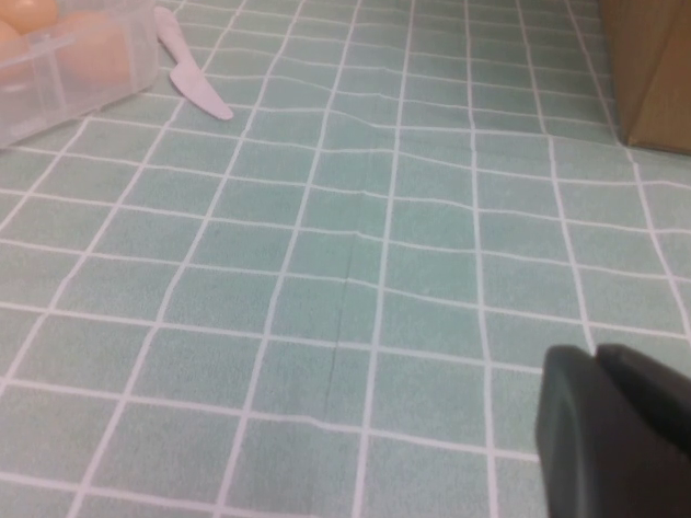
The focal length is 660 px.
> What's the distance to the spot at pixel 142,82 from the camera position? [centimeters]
43 cm
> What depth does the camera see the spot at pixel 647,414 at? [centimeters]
9 cm
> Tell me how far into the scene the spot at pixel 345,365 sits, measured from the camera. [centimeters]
28 cm
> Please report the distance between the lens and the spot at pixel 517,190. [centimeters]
38 cm
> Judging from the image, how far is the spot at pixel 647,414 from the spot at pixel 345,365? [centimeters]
19 cm
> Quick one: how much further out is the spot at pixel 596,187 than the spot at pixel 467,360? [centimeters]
11 cm
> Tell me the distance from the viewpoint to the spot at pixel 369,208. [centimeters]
36 cm
